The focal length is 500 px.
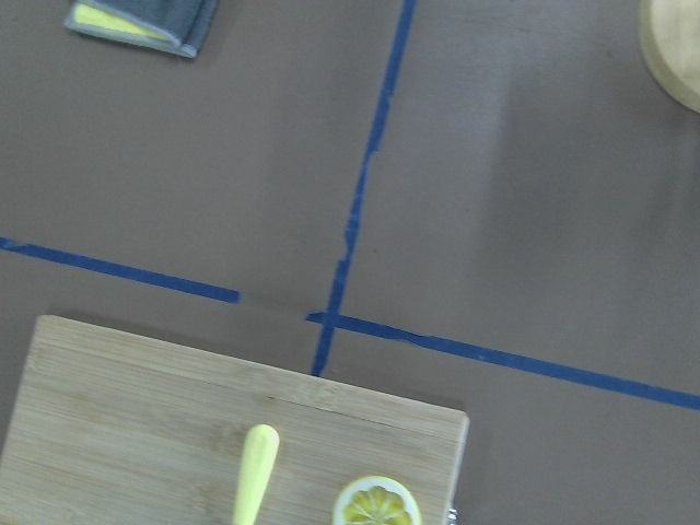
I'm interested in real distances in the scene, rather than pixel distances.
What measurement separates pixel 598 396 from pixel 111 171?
0.411 meters

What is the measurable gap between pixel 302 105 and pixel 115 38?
0.547 feet

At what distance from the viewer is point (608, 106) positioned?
0.374 metres

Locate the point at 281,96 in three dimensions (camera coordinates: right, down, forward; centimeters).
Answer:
(-5.4, -13.0, 40.0)

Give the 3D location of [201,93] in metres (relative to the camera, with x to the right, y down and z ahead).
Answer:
(-0.120, -0.135, 0.407)

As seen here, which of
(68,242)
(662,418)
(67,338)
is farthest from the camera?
(68,242)

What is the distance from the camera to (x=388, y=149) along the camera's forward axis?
0.388 metres

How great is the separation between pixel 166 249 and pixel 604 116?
0.349 m

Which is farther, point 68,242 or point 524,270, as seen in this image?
point 68,242

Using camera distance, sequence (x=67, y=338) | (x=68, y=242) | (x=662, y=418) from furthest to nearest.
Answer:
(x=68, y=242)
(x=67, y=338)
(x=662, y=418)

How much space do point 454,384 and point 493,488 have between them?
7.8 cm

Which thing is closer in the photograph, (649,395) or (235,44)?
(649,395)

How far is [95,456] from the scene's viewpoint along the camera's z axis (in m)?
0.372

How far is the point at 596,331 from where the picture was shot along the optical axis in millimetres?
362

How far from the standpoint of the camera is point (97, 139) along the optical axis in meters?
0.413

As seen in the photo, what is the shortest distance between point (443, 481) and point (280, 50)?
1.138ft

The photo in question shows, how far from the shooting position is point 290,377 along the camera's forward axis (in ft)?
1.197

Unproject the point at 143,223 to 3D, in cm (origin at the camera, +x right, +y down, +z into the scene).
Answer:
(-16.5, -2.9, 40.3)

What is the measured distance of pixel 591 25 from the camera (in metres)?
0.380

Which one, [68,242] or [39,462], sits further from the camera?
[68,242]

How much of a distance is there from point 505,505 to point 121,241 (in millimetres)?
353

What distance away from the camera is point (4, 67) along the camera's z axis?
426mm

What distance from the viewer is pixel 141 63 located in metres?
0.414
